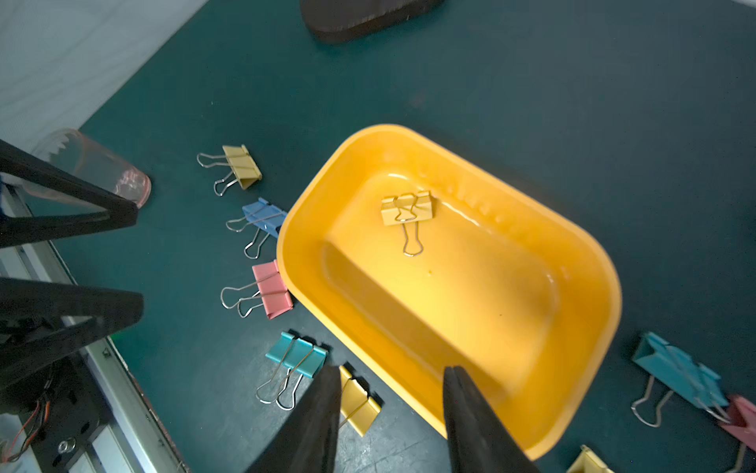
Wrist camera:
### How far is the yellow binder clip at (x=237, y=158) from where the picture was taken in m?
roughly 0.327 m

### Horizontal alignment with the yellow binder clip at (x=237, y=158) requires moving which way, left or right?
left

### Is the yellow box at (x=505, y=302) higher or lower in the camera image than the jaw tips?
higher

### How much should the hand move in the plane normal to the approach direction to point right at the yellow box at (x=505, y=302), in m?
0.110 m right, 0.077 m down

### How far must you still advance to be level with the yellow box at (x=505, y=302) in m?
roughly 0.131 m

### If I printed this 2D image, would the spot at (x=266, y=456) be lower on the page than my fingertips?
yes

